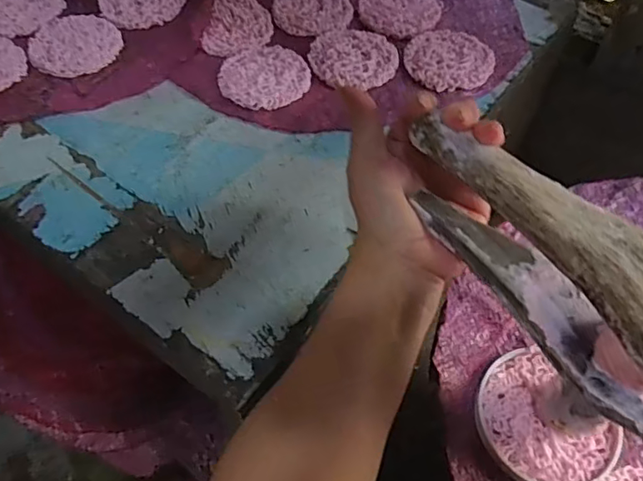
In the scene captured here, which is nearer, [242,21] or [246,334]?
[246,334]

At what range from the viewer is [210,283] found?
0.36 meters

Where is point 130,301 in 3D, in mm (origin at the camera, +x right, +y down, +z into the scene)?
(-121, 39, 348)

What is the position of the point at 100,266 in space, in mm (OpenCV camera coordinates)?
(-146, 17, 362)

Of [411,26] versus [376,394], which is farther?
[411,26]

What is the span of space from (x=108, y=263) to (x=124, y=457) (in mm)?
281

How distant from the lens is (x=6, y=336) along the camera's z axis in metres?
0.56

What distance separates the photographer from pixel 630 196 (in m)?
0.45

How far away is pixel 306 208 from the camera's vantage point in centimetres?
40.2

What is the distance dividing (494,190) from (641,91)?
486 mm

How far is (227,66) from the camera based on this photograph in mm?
483

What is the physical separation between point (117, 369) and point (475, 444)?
36.8cm

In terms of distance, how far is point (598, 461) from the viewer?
331 millimetres

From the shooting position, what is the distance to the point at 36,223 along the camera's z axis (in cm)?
37.8

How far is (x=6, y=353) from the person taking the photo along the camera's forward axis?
551mm

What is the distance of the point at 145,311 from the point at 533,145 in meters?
0.49

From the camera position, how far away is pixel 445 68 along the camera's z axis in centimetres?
49.0

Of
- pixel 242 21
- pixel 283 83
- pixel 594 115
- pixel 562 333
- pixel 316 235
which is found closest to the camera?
pixel 562 333

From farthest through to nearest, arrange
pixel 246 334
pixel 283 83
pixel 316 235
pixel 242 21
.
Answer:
pixel 242 21 > pixel 283 83 > pixel 316 235 > pixel 246 334

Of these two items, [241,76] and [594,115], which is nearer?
[241,76]

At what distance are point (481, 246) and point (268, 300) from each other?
0.14 m

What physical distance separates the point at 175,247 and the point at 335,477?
189 mm

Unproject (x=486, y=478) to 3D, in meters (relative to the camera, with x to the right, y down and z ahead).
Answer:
(0.097, 0.140, 0.325)
